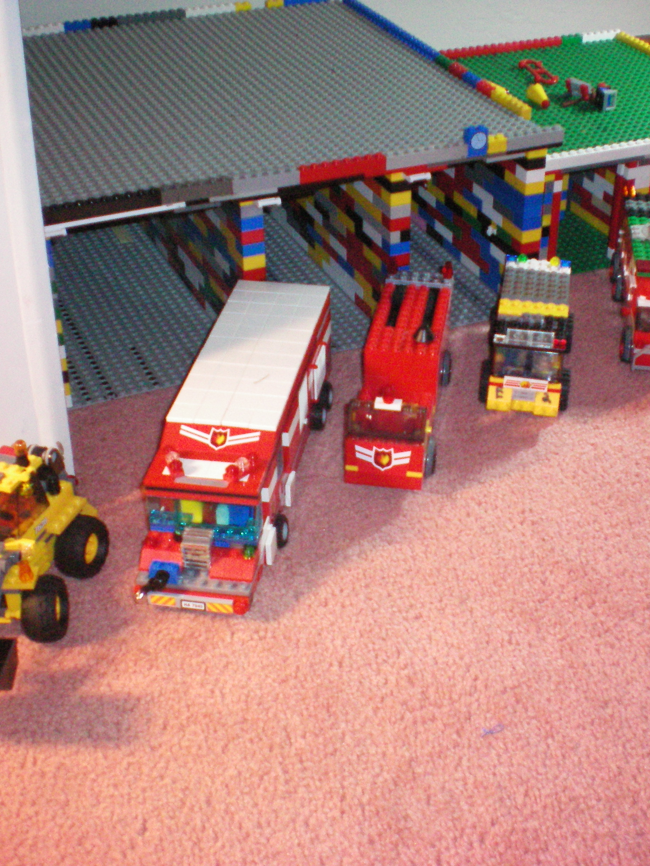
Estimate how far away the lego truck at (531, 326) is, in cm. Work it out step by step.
Opposite edges: (533, 258), (522, 411)
Actual span: about 11.0 cm
Span in the image = sqrt((533 - 522)^2 + (411 - 258)^2) = 153 px
Focal length: about 1270 px
Distance from the camera = focal length * actual span / span in the image = 1270 * 11.0 / 153 = 91.3 cm
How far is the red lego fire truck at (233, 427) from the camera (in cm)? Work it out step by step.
Opposite edges: (287, 283), (184, 608)
Actual span: about 21.1 cm
Span in the image = sqrt((287 - 184)^2 + (608 - 283)^2) = 341 px
Distance from the camera = focal length * actual span / span in the image = 1270 * 21.1 / 341 = 78.6 cm
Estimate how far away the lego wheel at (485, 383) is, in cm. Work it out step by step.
Opposite edges: (487, 358), (481, 403)
Actual span: about 3.1 cm
Span in the image = sqrt((487 - 481)^2 + (403 - 358)^2) = 45 px
Distance from the camera = focal length * actual span / span in the image = 1270 * 3.1 / 45 = 87.5 cm
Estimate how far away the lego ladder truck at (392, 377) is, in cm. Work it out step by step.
Opposite edges: (420, 273), (381, 486)
Actual span: about 14.8 cm
Span in the image = sqrt((420 - 381)^2 + (486 - 273)^2) = 217 px
Distance from the camera = focal length * actual span / span in the image = 1270 * 14.8 / 217 = 86.6 cm
